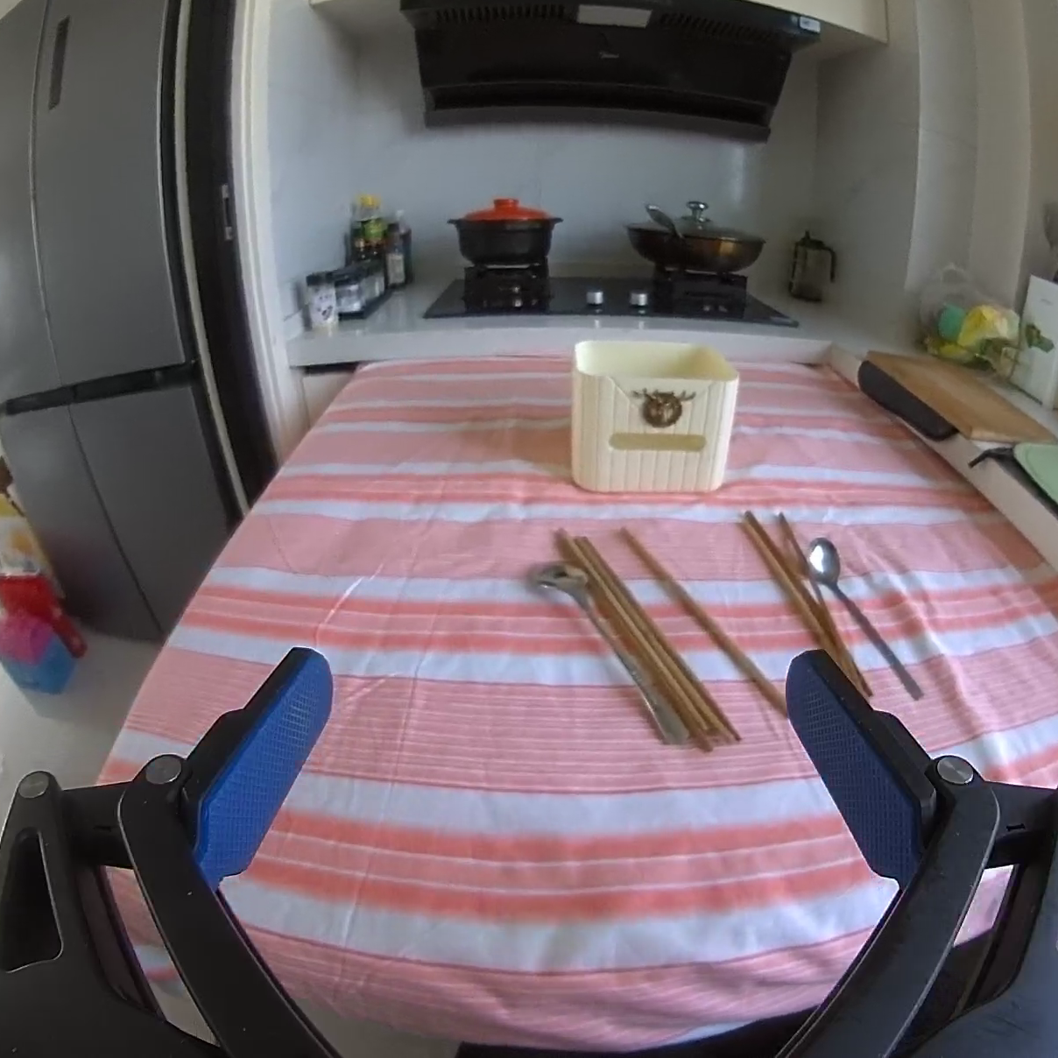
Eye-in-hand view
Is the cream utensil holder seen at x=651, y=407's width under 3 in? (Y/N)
N
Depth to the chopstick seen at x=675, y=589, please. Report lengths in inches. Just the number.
16.5
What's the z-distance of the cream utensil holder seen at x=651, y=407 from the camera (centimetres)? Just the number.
49.6
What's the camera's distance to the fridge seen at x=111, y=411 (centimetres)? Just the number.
84.9
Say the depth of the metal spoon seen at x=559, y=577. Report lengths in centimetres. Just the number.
43.3
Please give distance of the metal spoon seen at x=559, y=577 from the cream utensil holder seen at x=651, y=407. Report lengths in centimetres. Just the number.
18.3
